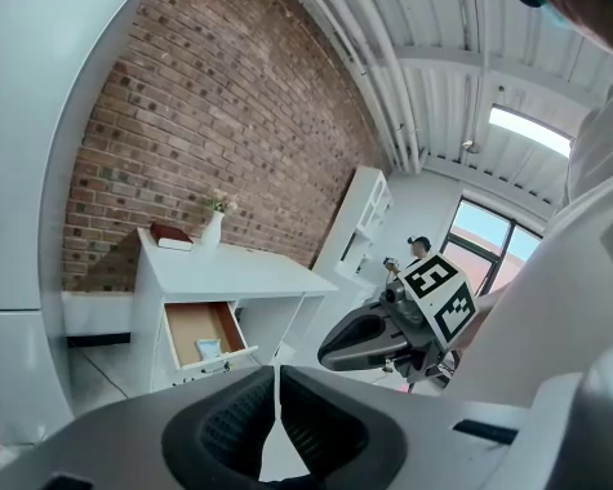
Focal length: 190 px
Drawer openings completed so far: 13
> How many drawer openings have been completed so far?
13 drawer openings
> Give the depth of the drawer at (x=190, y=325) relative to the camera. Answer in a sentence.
The drawer at (x=190, y=325) sits about 0.69 m away.
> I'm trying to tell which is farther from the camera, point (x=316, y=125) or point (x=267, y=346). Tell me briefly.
Point (x=316, y=125), by depth.
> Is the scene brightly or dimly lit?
Brightly lit
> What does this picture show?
A wide-angle view past dark gripper jaws shows a white desk with an open drawer against a brick wall, with a second gripper bearing black-and-white markers nearby.
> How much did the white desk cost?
I can't tell the desk's price from a photo.
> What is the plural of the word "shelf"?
The plural of "shelf" is "shelves".
